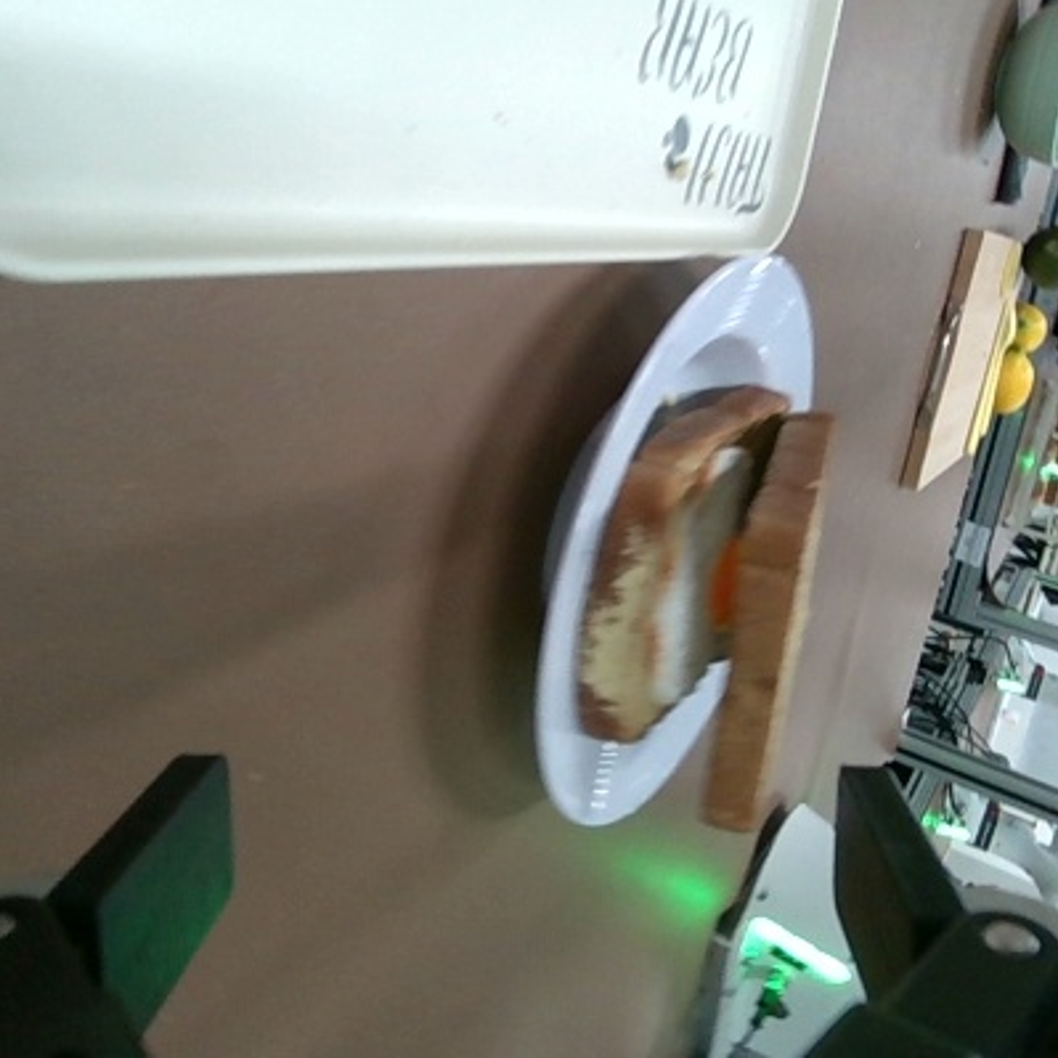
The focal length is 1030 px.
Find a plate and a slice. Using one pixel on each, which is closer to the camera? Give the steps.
Plate: at (741, 330), depth ~ 37.7 cm
Slice: at (783, 529), depth ~ 30.9 cm
Comparison: 30.9 < 37.7
Closer: slice
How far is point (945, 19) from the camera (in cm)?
63.6
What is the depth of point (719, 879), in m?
0.720
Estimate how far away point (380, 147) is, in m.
0.227
